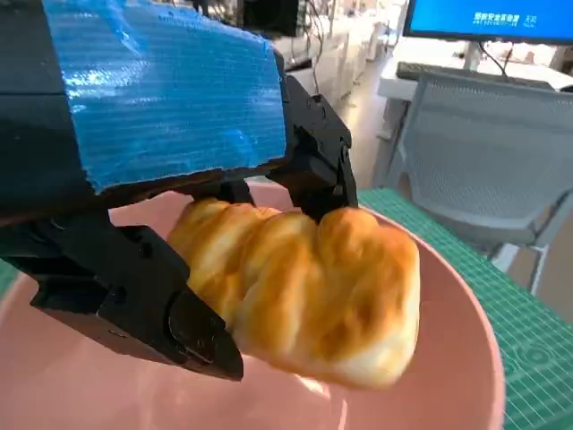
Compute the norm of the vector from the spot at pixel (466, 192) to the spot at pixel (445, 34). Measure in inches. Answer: 18.2 in
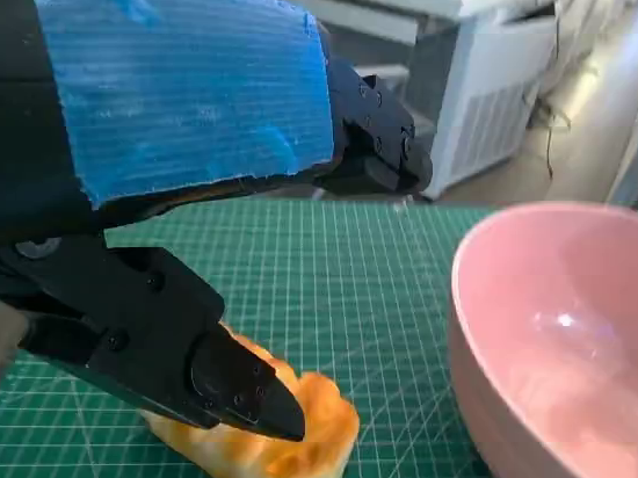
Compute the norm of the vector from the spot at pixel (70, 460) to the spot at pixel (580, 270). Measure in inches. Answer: 11.7 in
